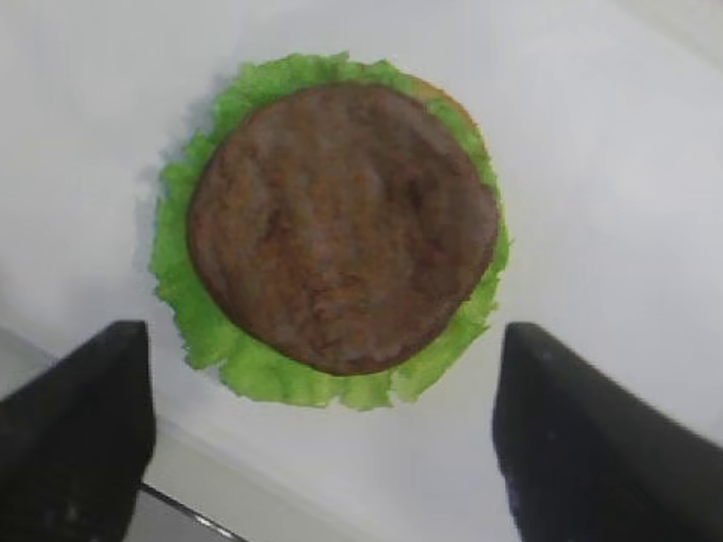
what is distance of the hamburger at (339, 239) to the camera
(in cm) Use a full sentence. Measured from the camera, the hamburger at (339, 239) is 23.1 centimetres away.
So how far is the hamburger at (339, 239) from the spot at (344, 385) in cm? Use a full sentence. As the crow flies, the hamburger at (339, 239) to the spot at (344, 385) is 5.5 centimetres.
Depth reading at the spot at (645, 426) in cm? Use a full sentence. Seen from the camera, the spot at (645, 426) lies at a depth of 8.8 centimetres.
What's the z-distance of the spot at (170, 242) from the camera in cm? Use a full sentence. The spot at (170, 242) is at a depth of 25.0 centimetres.
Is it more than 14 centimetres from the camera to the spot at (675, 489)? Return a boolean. false
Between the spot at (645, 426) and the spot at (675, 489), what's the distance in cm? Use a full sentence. Measured point to point, the spot at (645, 426) and the spot at (675, 489) are 1.5 centimetres apart.
